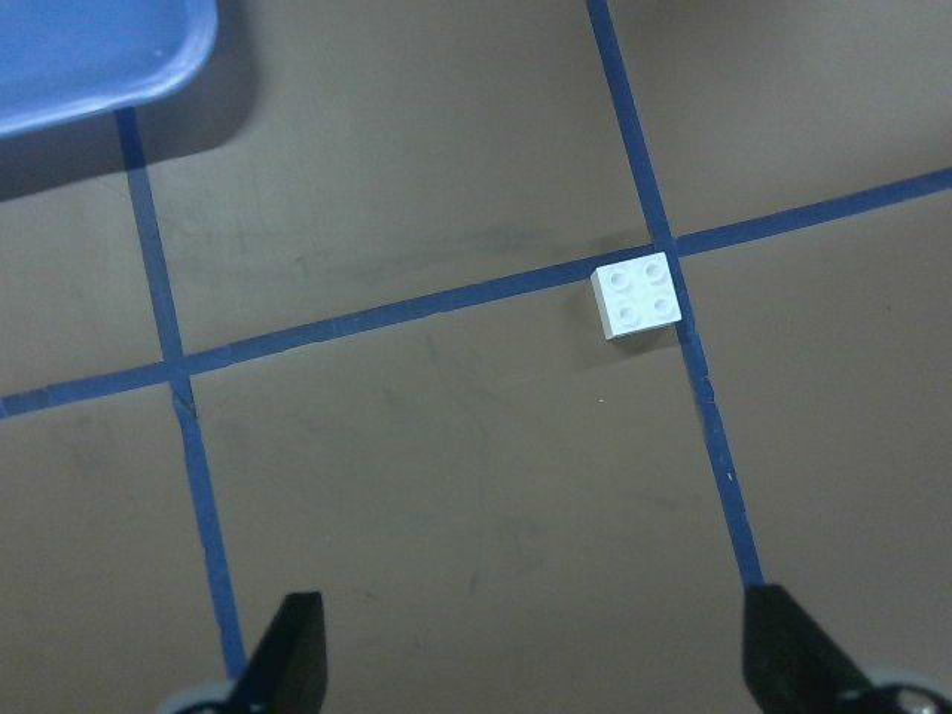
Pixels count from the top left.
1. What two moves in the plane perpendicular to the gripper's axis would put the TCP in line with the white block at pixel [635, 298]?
right 2.2 inches and up 2.8 inches
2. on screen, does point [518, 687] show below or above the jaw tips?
below
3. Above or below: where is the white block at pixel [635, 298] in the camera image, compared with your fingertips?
above
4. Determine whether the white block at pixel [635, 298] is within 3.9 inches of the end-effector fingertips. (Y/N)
N
